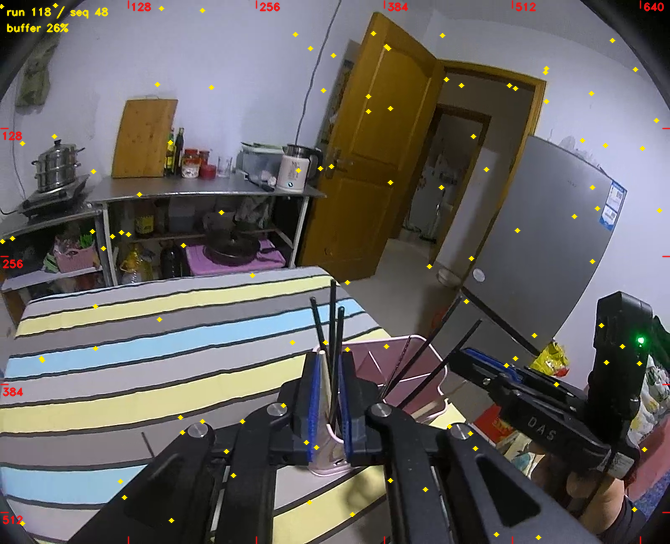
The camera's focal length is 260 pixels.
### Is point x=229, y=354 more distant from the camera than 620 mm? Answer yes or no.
no

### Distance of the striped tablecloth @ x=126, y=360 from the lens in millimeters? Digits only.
285

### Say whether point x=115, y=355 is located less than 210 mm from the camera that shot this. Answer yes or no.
no

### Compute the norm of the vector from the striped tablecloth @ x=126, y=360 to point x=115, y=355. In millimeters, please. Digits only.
25

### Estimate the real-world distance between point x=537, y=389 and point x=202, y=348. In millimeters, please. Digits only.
425

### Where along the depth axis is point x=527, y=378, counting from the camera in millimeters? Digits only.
162

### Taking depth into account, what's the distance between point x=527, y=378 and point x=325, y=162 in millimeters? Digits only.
1423

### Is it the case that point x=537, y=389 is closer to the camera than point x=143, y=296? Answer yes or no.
yes

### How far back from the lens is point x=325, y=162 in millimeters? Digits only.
1318

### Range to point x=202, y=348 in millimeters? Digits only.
359

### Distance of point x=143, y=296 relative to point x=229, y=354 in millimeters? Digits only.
224

